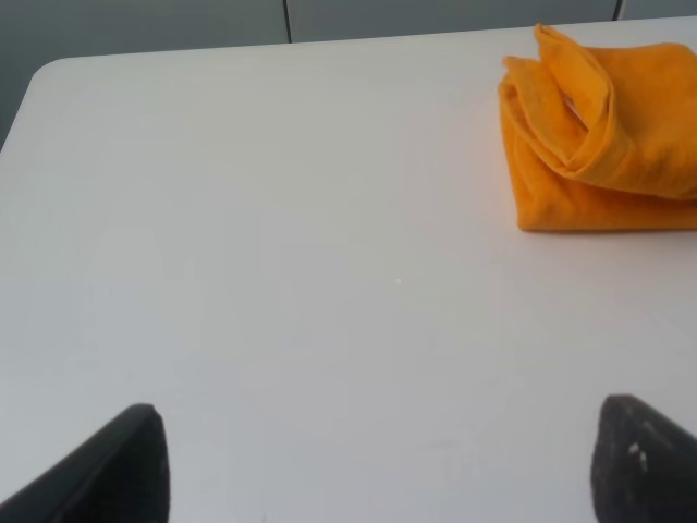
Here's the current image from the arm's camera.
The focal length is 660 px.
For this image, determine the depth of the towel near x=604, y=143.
It's 16.9 in away.
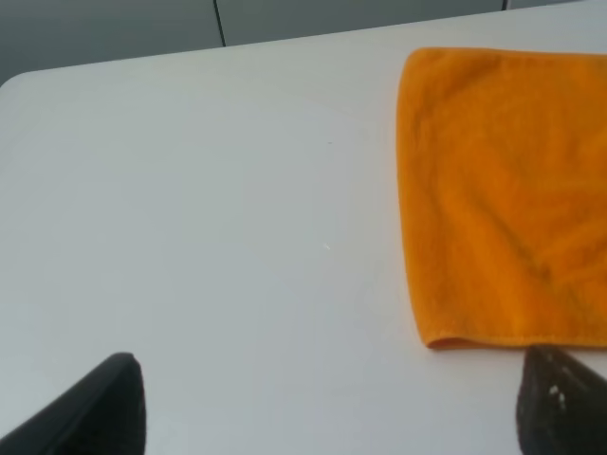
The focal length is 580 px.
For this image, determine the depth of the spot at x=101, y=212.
It's 19.6 in away.
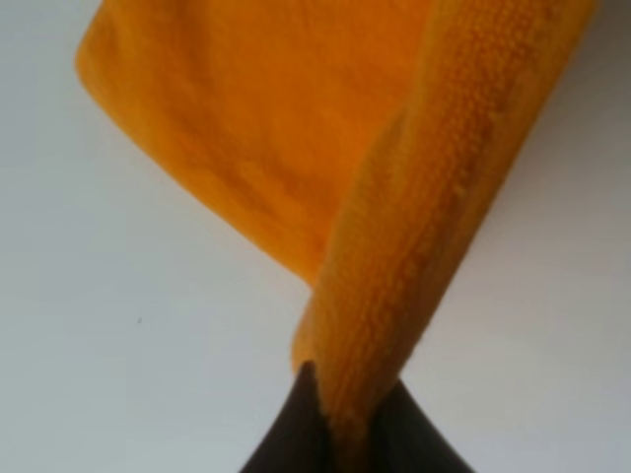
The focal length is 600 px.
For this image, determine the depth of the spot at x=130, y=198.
It's 12.3 in away.
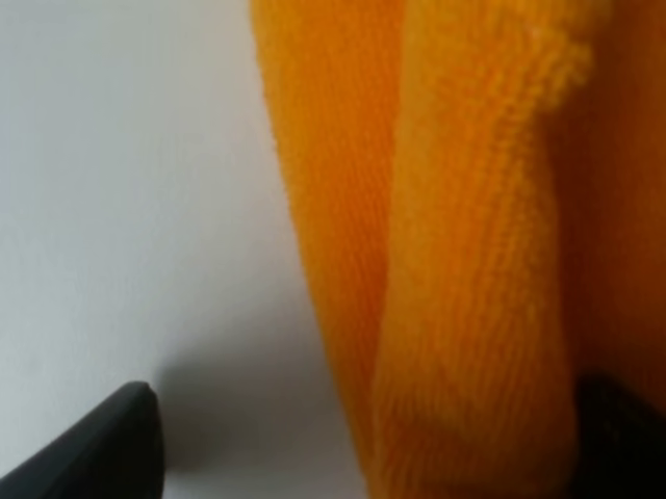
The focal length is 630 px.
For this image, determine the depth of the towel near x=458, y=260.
It's 3.6 in away.
